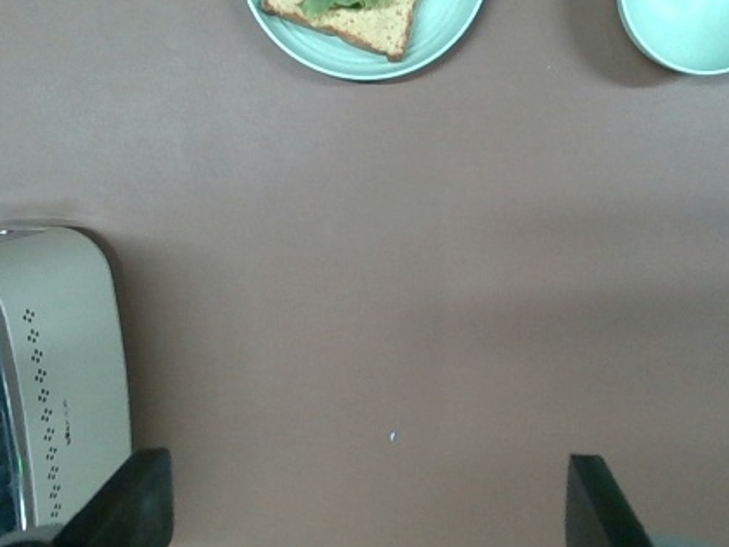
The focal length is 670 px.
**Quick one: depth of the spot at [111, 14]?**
Looks like 54.1cm.

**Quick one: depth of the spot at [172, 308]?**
Looks like 58.0cm.

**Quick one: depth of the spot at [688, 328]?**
Looks like 56.4cm.

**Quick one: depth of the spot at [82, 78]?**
Looks like 55.0cm.

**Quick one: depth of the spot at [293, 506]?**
Looks like 60.7cm.

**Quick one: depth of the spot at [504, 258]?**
Looks like 56.0cm.

